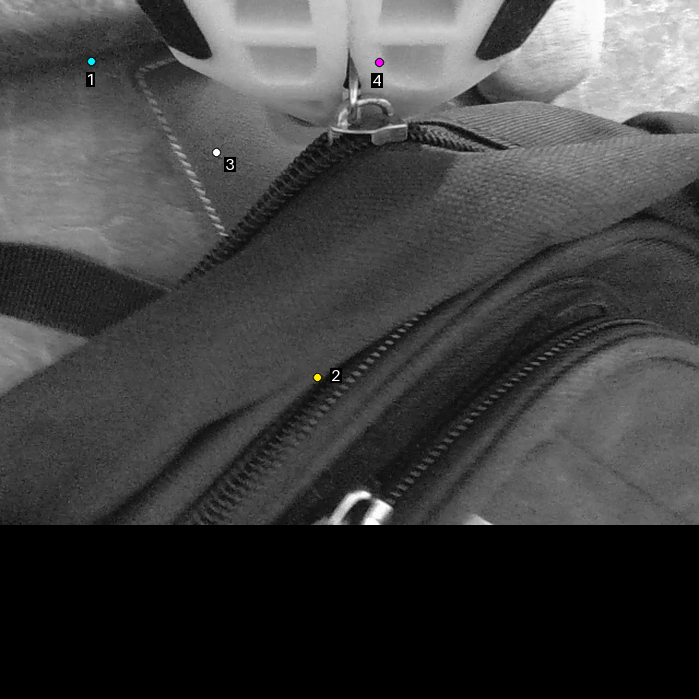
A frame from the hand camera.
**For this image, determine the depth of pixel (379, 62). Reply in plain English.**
Maybe 0.068 m.

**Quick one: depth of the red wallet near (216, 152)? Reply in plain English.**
Roughly 0.138 m from the viewpoint.

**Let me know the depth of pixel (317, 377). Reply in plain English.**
Looks like 0.088 m.

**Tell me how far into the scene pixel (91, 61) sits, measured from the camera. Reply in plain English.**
I'd say 0.127 m.

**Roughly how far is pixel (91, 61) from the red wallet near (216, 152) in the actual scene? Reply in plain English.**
Estimated: 0.044 m.

